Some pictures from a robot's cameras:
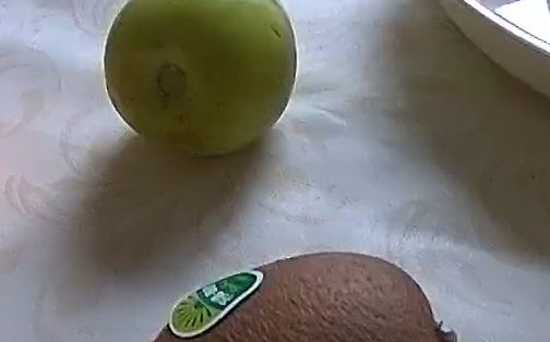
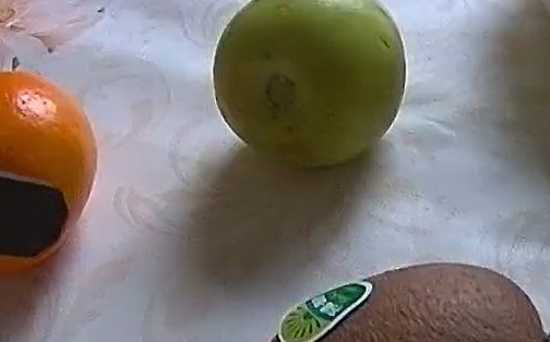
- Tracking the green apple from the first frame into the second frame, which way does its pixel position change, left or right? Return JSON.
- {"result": "right"}
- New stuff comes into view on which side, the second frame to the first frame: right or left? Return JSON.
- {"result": "right"}
